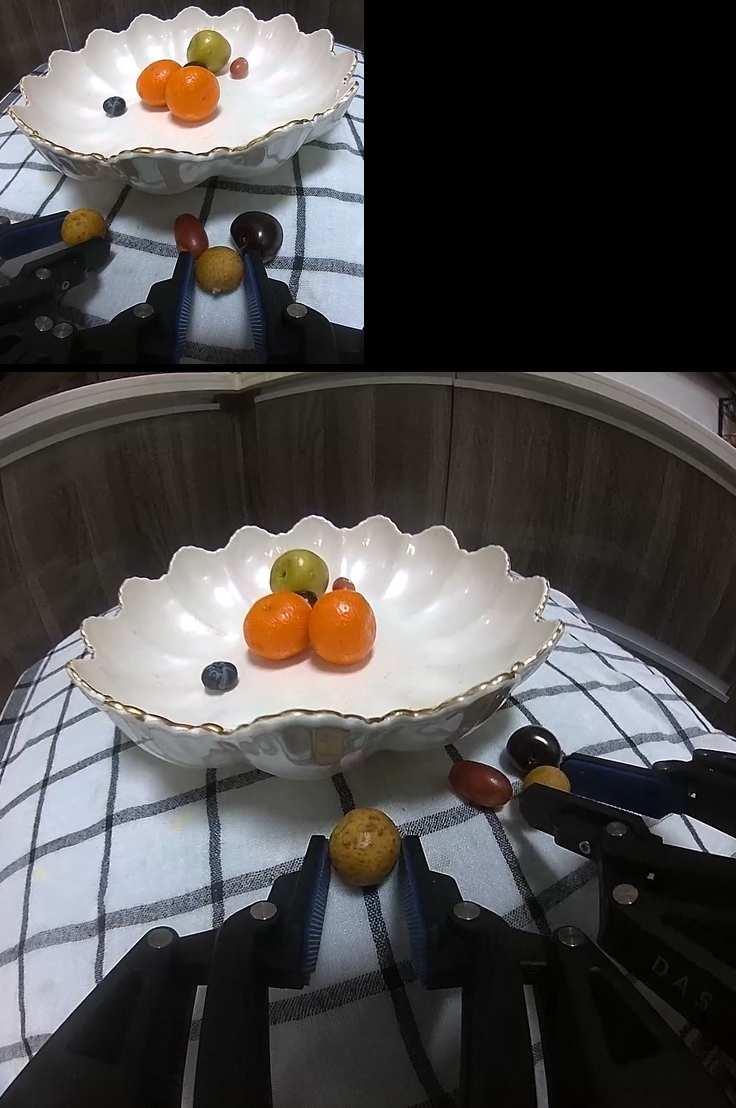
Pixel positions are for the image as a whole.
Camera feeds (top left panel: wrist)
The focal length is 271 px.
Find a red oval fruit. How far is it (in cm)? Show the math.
Location: (191, 234)
Endpoints: (176, 244), (203, 228)
Apparent size = √((203 - 176)² + (244 - 228)²) = 31 px
Physical size ≈ 1.7 cm
Distance from the camera = focal length · physical size / apparent size = 271 · 1.7 / 31 = 14.9 cm
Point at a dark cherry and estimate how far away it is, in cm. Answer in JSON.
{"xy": [256, 234], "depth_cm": 13.2}
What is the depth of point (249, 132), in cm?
21.0
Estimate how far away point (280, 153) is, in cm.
13.1
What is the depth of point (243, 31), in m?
0.282
